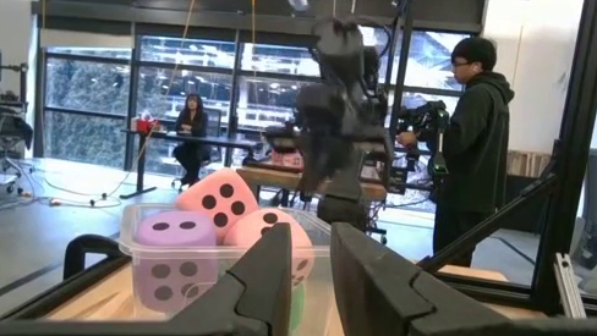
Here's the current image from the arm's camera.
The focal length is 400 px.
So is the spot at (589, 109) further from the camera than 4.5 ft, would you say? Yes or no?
No

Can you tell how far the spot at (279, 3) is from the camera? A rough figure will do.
15 ft

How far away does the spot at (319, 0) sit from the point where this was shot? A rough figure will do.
16 ft

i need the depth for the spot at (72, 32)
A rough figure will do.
16 ft

